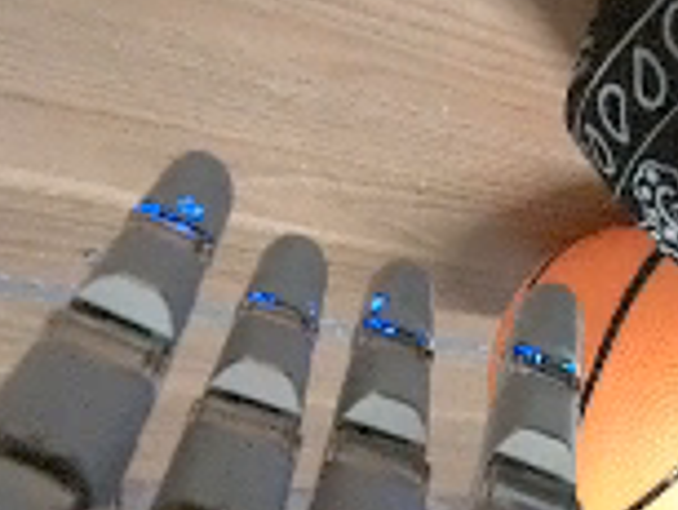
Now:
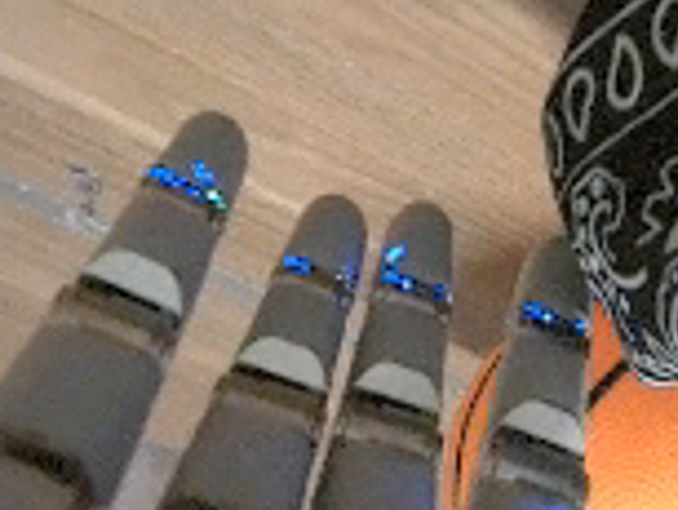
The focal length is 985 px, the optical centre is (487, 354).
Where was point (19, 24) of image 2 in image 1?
[22, 137]
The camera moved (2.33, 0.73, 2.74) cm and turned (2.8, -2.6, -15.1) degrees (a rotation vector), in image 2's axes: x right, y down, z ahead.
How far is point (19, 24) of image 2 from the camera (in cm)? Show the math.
Same point in image 1: (22, 137)
Lens distortion: small, but non-square pixels can throw off triangulation
Depth: about 27.1 cm
